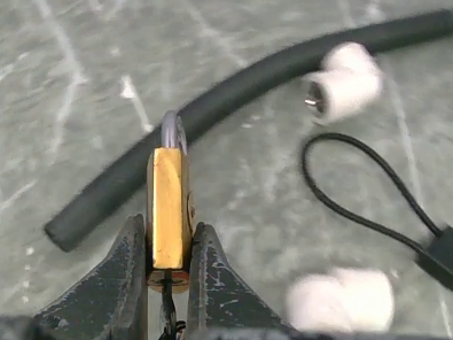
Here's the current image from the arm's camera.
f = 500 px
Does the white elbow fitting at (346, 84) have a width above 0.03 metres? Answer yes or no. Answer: Yes.
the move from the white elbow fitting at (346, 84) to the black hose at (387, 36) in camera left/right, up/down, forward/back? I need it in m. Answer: 0.05 right, 0.05 up, 0.05 forward
